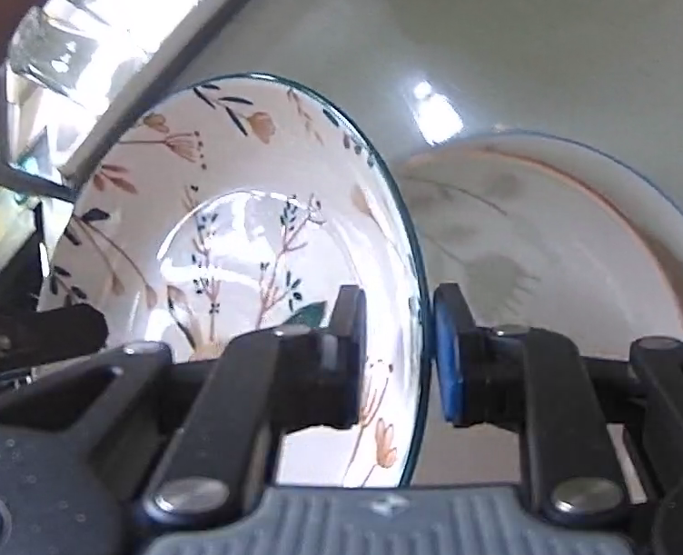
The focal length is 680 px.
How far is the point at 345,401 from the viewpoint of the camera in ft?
0.339

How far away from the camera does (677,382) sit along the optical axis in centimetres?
7.8

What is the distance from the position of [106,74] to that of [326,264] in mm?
374

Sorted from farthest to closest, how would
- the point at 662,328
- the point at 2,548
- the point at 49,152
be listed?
1. the point at 49,152
2. the point at 662,328
3. the point at 2,548

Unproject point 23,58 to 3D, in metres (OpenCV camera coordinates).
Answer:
(-0.250, -0.157, 0.455)

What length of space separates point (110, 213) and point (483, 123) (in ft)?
0.551

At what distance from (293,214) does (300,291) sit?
0.023 meters

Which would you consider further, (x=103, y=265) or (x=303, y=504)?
(x=103, y=265)

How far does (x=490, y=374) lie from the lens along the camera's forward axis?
9.8 centimetres

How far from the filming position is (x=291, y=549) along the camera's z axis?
0.055 metres

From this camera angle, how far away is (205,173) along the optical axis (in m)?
0.226

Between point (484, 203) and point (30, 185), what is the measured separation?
1.204ft

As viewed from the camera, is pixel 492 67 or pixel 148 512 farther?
pixel 492 67

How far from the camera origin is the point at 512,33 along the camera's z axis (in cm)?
28.9

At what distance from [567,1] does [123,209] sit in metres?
0.214

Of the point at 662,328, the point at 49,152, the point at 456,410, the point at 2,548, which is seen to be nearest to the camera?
the point at 2,548

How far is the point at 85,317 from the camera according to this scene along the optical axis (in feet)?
0.785

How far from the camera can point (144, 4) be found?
0.453m

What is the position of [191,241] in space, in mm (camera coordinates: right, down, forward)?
(-54, -12, 234)

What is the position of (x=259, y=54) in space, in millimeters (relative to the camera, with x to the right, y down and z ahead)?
(-53, -139, 401)

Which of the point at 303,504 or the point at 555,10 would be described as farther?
the point at 555,10

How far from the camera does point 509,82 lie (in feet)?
0.943

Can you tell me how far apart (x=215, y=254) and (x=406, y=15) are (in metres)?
0.184
